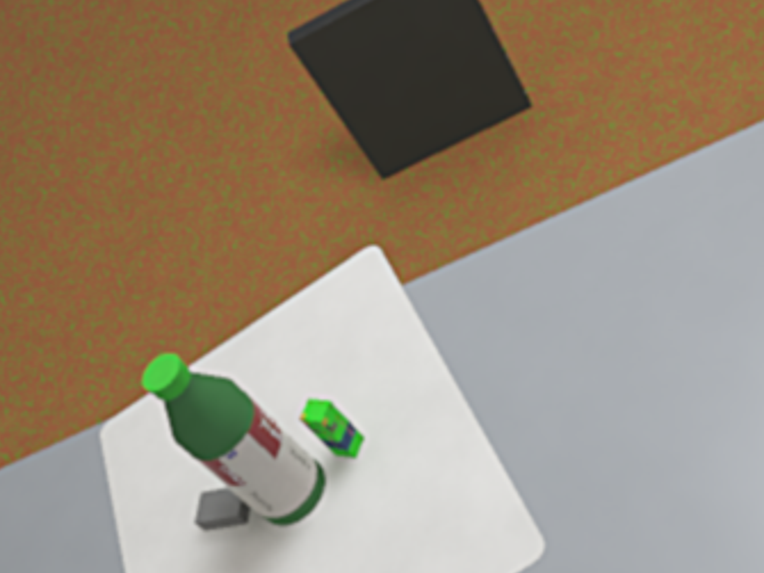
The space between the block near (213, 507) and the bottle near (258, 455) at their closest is 0.8 centimetres.
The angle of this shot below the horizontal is 42°.
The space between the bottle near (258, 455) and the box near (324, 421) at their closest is 1.3 centimetres.
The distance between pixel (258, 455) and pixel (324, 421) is 5.9 centimetres.
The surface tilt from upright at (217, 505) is 89°.
